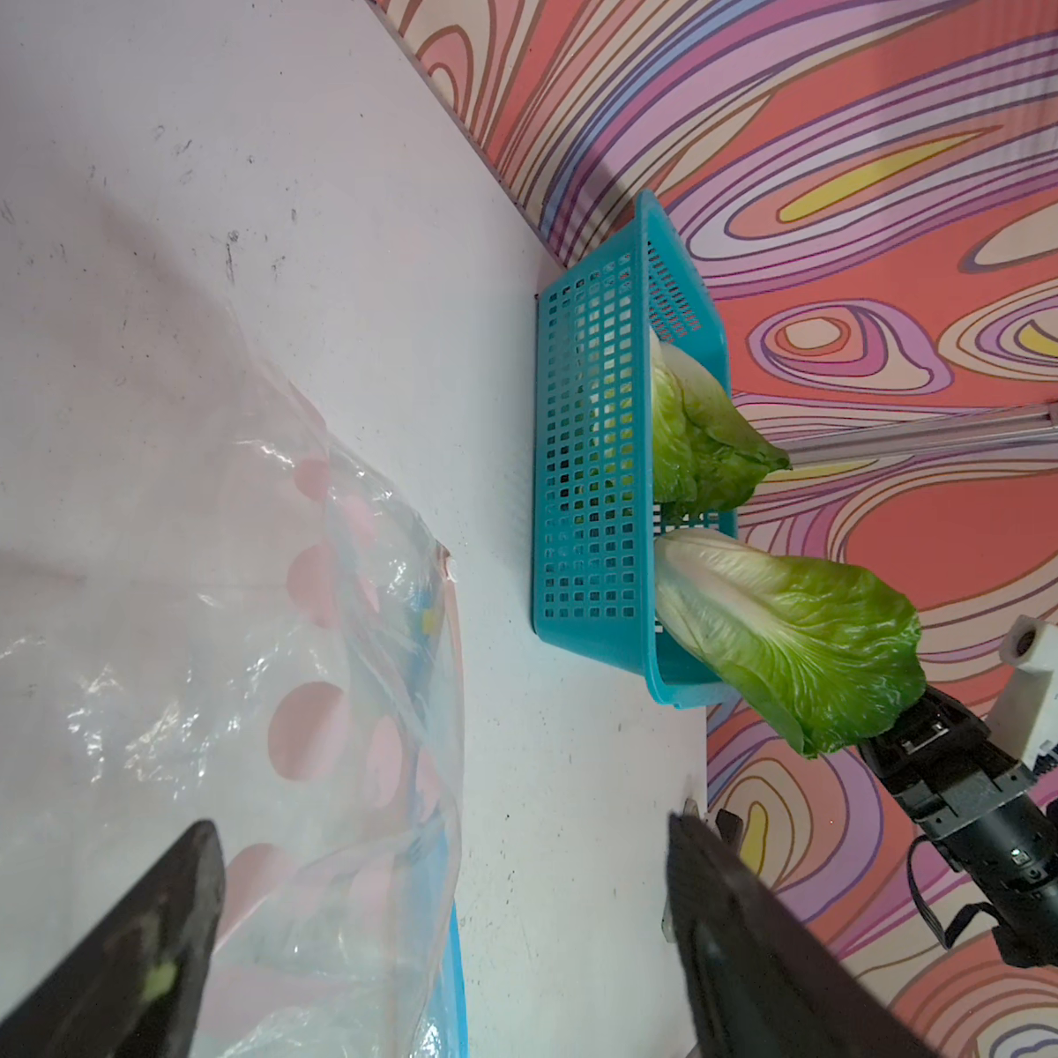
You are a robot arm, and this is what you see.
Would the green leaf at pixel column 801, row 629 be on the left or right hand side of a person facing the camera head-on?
Left
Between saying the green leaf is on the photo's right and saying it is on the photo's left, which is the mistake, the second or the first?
The second
